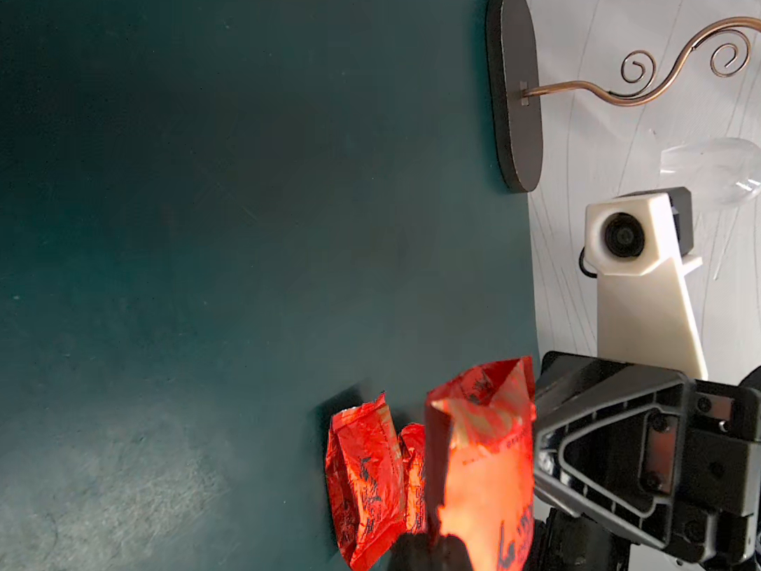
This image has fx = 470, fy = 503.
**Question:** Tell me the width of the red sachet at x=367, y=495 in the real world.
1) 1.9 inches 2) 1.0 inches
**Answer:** 1

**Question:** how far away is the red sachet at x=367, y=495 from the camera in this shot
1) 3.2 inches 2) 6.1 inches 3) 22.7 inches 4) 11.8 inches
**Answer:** 4

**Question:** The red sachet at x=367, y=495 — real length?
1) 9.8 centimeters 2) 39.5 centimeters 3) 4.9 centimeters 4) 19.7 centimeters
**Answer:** 1

